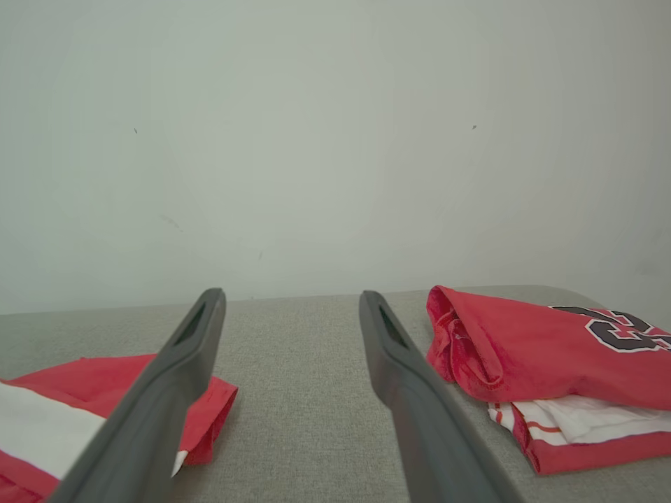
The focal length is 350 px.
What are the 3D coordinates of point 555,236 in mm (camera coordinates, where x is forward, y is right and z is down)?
(658, 390, -26)

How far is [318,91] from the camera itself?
1.871 ft

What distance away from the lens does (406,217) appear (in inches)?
24.97

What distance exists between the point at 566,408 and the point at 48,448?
1.080ft

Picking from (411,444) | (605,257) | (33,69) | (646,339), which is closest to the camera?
(411,444)

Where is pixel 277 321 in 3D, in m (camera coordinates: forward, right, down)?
(0.389, -0.069, 0.081)

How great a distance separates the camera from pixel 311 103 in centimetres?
57.4

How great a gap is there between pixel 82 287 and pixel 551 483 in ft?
2.619

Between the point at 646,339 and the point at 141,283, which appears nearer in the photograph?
the point at 646,339

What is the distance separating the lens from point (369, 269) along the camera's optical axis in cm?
66.2

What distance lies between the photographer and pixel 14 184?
23.03 inches

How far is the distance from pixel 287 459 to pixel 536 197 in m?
0.607

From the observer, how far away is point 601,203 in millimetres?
642

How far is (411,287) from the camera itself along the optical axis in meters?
0.676

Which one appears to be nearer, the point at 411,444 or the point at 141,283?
the point at 411,444

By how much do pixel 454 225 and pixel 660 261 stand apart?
40.1cm

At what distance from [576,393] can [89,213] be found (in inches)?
29.76

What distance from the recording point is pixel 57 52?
0.530 metres

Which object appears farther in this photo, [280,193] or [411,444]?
[280,193]

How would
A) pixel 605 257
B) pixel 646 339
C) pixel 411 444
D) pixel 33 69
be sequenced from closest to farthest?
pixel 411 444, pixel 646 339, pixel 33 69, pixel 605 257

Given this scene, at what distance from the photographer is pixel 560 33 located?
562 mm

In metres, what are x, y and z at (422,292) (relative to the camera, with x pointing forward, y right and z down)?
(0.474, 0.114, 0.056)

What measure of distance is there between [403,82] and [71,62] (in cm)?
54.9
